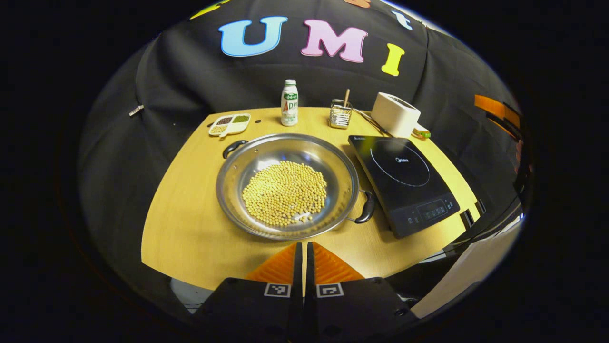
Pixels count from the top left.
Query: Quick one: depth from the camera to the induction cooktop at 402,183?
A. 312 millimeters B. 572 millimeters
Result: A
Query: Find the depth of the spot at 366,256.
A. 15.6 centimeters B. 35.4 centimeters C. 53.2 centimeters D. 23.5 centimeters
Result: D
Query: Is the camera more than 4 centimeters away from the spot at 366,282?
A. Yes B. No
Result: A
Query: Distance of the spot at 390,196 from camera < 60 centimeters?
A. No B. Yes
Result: B
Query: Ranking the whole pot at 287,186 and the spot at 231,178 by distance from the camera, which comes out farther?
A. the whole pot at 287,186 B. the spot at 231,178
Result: A
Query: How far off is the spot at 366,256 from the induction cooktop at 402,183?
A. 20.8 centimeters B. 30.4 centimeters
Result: A
